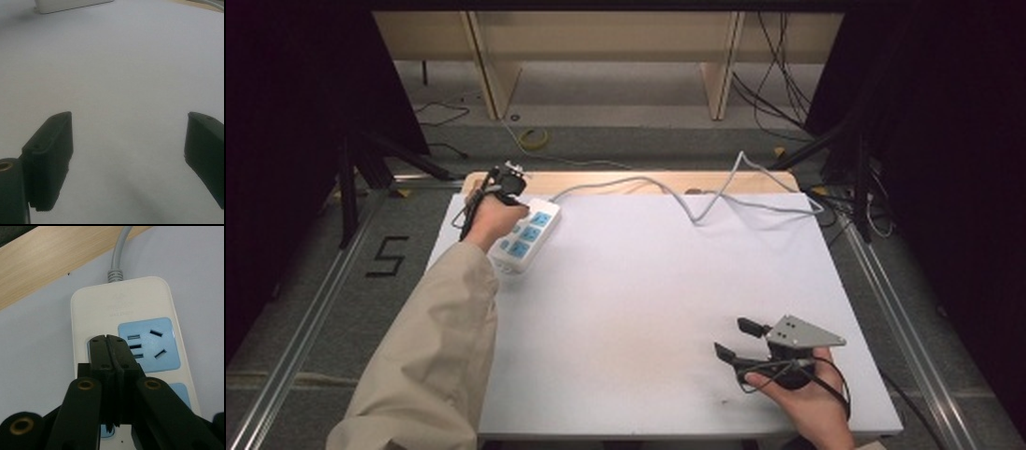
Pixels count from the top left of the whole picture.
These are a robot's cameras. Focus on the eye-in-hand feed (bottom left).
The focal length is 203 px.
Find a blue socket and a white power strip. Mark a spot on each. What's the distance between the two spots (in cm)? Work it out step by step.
Blue socket: at (149, 345), depth ~ 12.8 cm
White power strip: at (135, 310), depth ~ 13.7 cm
Offset in the image plane ~ 2.5 cm
Depth offset = 13.7 - 12.8 = 0.9 cm
Total distance = sqrt(offset in the image plane**2 + depth offset**2) = sqrt(2.5**2 + 0.9**2) = 2.7 cm
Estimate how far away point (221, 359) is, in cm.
14.8
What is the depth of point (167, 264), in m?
0.178
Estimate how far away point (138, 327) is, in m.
0.133
